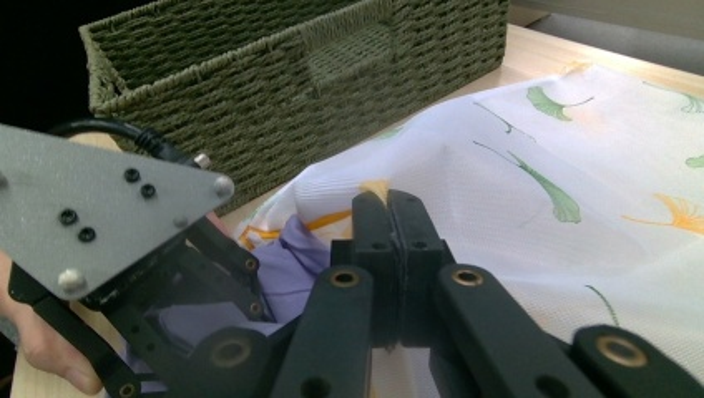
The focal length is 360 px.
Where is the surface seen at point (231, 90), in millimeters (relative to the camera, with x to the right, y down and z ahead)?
(-88, -79, 263)

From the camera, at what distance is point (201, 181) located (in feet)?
0.413

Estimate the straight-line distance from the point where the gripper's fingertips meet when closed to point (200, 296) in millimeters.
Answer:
99

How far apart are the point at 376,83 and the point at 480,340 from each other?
300 mm

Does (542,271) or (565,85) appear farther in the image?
(565,85)

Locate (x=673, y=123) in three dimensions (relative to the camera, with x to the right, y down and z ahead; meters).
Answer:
(0.261, -0.061, 0.291)

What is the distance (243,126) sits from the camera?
283mm

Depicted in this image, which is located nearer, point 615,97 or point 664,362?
point 664,362

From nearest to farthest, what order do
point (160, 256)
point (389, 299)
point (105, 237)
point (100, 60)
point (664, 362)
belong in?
point (664, 362), point (389, 299), point (105, 237), point (160, 256), point (100, 60)

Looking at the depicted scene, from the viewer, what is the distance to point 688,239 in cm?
22.0

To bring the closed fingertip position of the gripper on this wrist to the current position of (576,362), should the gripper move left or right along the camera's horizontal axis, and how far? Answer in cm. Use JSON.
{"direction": "right", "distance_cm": 2.6}

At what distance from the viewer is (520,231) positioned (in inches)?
9.11

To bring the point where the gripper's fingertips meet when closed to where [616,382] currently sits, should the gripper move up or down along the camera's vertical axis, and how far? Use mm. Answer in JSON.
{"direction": "down", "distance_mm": 18}

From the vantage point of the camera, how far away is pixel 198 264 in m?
0.162

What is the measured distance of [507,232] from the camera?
23.0 centimetres

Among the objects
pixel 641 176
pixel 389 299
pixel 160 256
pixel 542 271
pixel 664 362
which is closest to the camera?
pixel 664 362

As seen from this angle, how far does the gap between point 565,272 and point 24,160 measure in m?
0.251

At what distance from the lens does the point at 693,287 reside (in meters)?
0.195

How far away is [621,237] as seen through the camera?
0.226 m

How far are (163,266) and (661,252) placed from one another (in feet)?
0.909

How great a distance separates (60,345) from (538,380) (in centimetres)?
19.1

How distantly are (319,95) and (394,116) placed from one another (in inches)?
3.50

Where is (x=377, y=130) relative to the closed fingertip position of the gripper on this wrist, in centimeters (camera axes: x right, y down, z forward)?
(1.7, -7.4, 24.3)

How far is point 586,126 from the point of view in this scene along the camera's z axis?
30.1cm

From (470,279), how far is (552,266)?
0.179m

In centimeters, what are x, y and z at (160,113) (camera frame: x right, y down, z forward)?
(-13.1, -5.8, 24.6)

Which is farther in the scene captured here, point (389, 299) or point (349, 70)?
point (349, 70)
